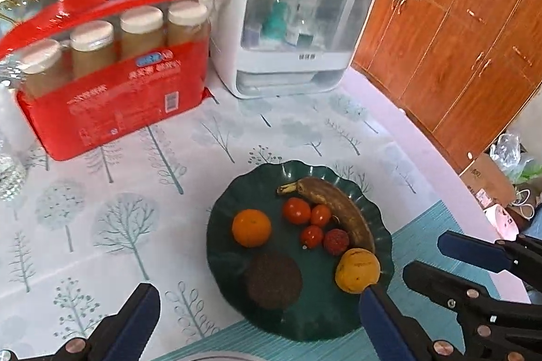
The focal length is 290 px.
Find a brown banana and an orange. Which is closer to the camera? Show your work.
Brown banana: pixel (318, 191), depth ~ 37.4 cm
Orange: pixel (251, 224), depth ~ 32.8 cm
Comparison: 32.8 < 37.4
Closer: orange
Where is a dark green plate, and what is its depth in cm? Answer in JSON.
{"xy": [326, 313], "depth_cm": 31.6}
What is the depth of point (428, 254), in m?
0.390
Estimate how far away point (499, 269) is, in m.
0.136
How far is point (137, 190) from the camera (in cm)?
37.1
